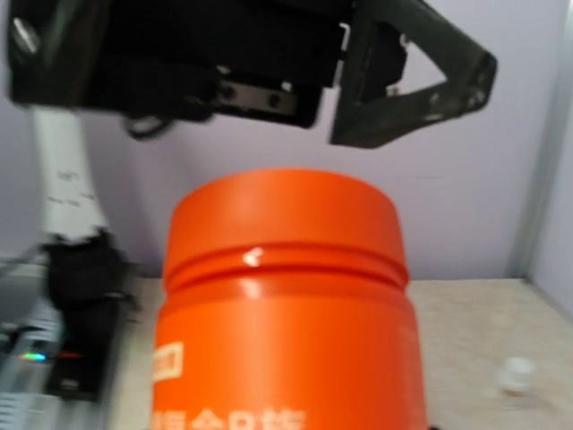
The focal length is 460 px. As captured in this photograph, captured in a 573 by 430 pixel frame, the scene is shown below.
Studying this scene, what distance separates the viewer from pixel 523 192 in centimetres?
82.6

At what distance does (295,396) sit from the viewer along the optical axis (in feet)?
0.183

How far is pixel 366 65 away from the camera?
0.158 m

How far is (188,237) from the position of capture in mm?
73

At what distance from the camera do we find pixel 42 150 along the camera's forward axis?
44.3cm

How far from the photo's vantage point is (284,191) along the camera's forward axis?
71 mm

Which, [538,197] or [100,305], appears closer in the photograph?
[100,305]

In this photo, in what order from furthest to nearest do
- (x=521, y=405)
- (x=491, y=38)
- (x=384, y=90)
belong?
(x=491, y=38)
(x=521, y=405)
(x=384, y=90)

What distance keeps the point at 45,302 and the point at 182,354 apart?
634 millimetres

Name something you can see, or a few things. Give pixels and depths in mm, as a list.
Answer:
- tiny white bottle (515,375): 473 mm

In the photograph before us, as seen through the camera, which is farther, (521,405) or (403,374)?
(521,405)

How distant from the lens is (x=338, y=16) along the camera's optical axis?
16.5 cm

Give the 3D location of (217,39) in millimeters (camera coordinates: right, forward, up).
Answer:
(-23, 157, 63)

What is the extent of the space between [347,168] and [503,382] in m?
0.401

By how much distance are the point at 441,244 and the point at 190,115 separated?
0.755 metres

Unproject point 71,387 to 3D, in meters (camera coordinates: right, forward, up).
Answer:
(-0.225, 0.445, -0.184)

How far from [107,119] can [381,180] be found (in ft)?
1.475

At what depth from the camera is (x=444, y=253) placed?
839 millimetres
